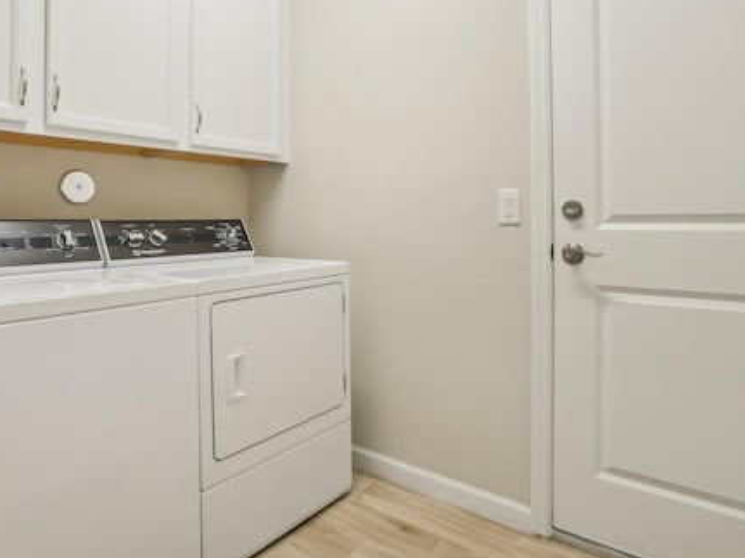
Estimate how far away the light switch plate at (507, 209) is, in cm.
174.7
